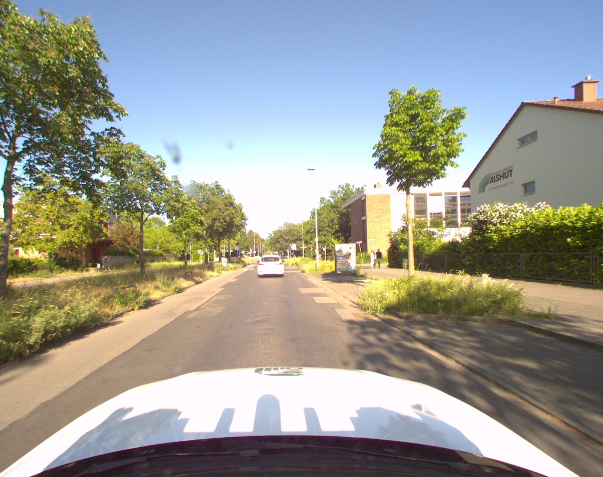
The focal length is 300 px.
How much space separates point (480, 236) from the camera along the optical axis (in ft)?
47.7

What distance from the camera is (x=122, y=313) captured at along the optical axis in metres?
8.12

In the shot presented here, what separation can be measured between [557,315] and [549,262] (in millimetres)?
6207

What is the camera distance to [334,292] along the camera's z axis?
39.3 feet

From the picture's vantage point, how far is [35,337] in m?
4.59

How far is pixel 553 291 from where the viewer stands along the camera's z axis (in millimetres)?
9021

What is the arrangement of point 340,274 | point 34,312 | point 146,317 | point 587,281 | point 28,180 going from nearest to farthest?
point 34,312 → point 146,317 → point 28,180 → point 587,281 → point 340,274

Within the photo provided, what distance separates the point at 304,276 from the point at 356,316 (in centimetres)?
1258

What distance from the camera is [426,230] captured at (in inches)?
749

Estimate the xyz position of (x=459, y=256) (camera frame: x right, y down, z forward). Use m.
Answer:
(8.20, 0.98, 16.47)

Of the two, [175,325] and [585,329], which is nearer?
[585,329]

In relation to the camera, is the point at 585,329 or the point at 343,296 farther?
the point at 343,296

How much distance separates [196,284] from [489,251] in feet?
48.5

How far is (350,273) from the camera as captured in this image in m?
18.9

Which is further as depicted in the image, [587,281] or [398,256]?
[398,256]

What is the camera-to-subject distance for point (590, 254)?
391 inches

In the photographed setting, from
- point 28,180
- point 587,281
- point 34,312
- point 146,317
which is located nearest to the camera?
point 34,312

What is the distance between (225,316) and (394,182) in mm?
6699

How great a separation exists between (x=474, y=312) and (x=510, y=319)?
610mm

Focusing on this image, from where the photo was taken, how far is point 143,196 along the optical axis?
14.9m

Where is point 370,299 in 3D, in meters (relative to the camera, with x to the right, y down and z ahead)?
(1.87, 1.69, 8.45)

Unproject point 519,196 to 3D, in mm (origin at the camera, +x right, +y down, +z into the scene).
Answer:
(12507, -2371, 18645)

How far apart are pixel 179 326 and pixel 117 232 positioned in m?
32.1
